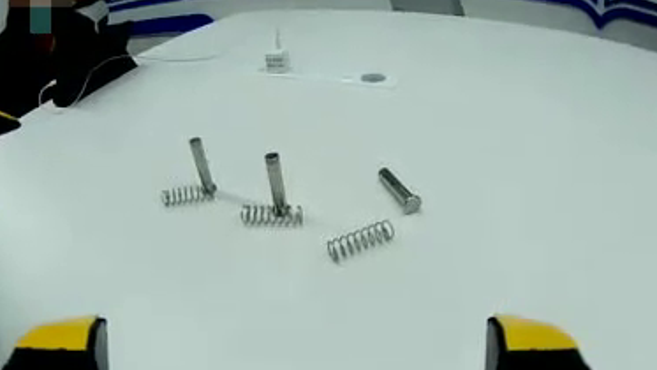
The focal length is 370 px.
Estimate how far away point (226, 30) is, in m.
1.040
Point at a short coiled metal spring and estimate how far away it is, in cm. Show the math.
Pixel: (353, 242)
Edge pixels: (327, 253), (391, 226)
Size in the image = sqrt((391 - 327)^2 + (253 - 226)^2) = 69 px
True size ≈ 5.5 cm
Depth = focal length * true size / size in the image = 370 * 5.5 / 69 = 29.5 cm
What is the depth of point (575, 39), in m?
0.755
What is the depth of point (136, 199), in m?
0.360
